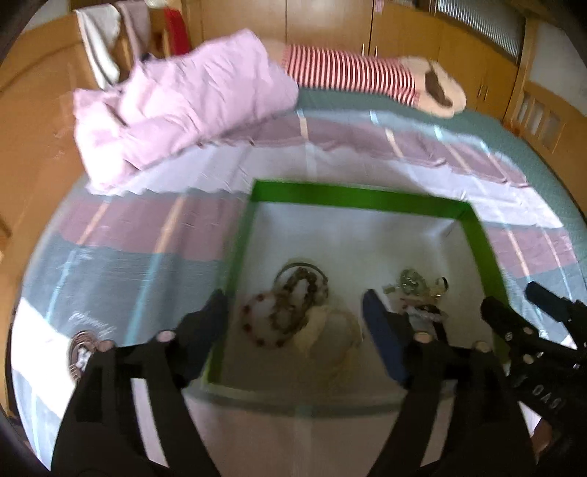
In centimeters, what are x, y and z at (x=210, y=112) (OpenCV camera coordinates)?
(-16.9, -24.3, 38.6)

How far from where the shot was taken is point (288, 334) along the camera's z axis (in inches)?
8.01

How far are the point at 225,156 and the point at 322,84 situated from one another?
0.552 metres

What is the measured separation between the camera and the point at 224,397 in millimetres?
162

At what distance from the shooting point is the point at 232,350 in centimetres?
19.1

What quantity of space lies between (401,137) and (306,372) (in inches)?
20.61

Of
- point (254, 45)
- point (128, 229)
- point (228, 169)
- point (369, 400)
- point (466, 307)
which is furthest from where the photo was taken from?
point (254, 45)

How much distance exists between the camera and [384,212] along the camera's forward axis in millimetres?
253

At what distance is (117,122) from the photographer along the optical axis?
0.321 metres

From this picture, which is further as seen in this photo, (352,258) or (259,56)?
(259,56)

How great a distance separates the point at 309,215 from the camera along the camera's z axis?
270 millimetres

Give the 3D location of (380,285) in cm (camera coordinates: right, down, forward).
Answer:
(9.8, 5.9, 23.7)

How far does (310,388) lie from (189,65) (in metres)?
0.640

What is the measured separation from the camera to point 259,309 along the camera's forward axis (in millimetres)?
219

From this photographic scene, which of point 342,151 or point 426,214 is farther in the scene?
point 342,151

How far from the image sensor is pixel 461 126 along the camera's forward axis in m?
0.618

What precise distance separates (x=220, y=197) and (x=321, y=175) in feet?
0.536

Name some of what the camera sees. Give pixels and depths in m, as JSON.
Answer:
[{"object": "pink quilt", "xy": [183, 99], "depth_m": 0.357}, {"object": "striped plush", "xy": [348, 73], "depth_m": 0.665}]
